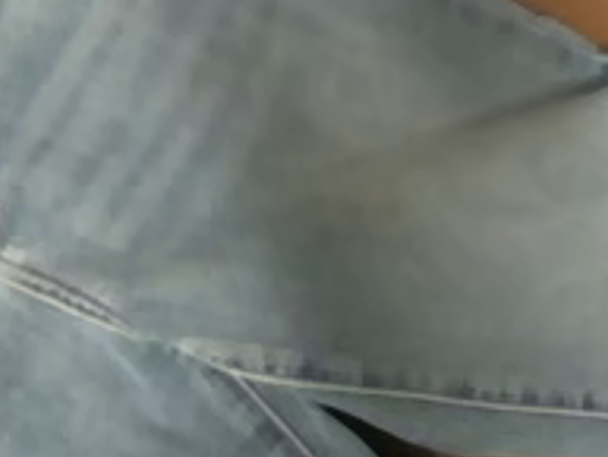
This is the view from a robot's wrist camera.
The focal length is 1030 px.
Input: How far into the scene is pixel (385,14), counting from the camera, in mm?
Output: Looks like 473 mm.
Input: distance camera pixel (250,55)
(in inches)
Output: I'd say 18.3 in.
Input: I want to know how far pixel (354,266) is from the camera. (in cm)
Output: The camera is 43.4 cm from pixel (354,266).
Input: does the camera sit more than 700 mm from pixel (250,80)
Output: no
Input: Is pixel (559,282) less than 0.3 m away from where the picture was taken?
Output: no
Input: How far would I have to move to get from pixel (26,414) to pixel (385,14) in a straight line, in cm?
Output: 23.3 cm or so.
